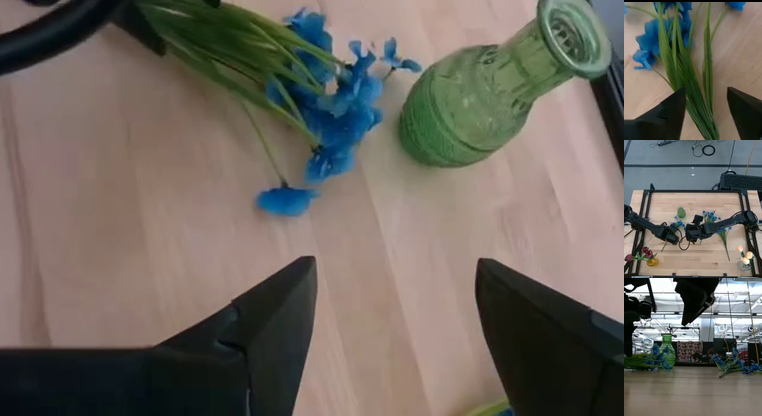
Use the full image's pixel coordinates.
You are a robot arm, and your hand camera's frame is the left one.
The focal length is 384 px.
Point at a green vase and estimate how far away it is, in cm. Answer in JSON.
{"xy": [491, 90], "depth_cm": 21.9}
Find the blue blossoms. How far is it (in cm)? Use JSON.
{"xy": [336, 102], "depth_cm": 21.3}
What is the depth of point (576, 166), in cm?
37.4
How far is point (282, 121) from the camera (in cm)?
25.4
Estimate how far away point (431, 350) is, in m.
0.262
